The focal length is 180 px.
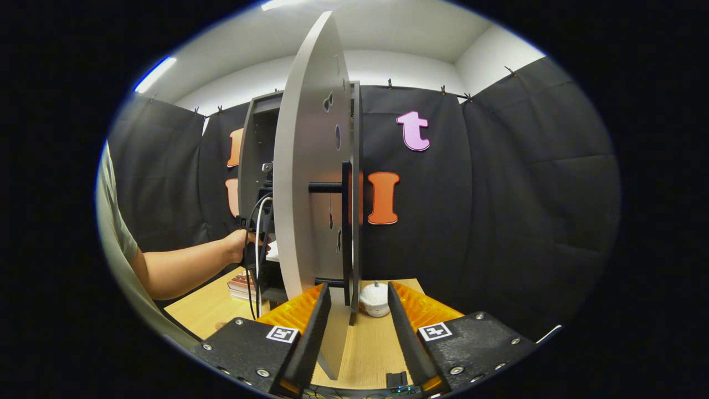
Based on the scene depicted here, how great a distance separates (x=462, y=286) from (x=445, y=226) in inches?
21.53

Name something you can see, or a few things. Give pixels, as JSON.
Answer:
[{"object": "wooden table", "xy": [376, 349]}, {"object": "door", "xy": [310, 166]}]

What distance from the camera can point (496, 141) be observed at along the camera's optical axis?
2.333 ft

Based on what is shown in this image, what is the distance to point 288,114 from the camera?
10.8cm

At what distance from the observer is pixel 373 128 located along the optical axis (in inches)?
35.85

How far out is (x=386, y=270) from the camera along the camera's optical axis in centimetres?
99.5

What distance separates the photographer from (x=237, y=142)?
3.008ft

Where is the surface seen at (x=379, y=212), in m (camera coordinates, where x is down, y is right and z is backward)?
(0.054, 0.128, -0.955)

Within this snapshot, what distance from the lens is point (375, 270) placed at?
99.8 cm

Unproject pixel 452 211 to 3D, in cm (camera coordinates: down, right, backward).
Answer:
(5.5, 57.7, -93.8)

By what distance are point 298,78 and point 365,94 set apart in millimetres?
1032

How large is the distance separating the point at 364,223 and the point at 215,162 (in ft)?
3.762

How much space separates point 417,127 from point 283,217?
1.027 metres

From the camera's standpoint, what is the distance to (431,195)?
36.90 inches

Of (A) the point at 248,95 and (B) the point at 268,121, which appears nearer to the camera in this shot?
(B) the point at 268,121

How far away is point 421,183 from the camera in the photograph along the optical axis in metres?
0.933

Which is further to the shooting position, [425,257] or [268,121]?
[425,257]
